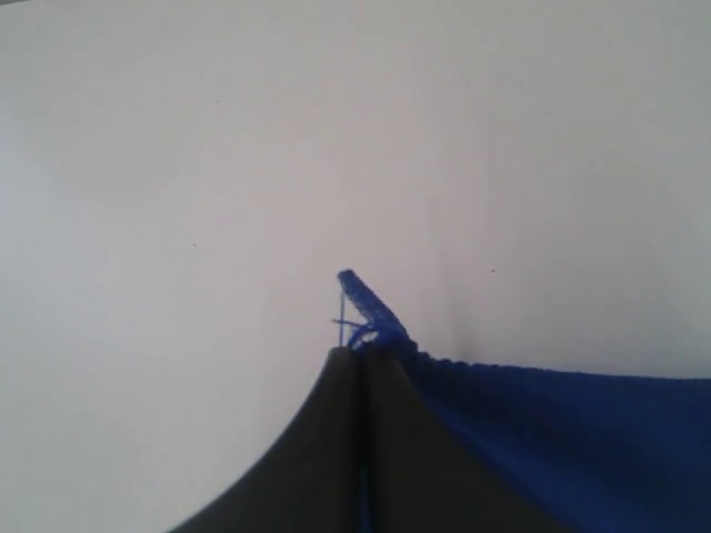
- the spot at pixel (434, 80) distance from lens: 289 mm.
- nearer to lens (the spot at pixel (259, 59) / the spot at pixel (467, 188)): The spot at pixel (467, 188).
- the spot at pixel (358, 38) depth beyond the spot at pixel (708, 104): 65 mm.
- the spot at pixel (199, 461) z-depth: 198 mm.
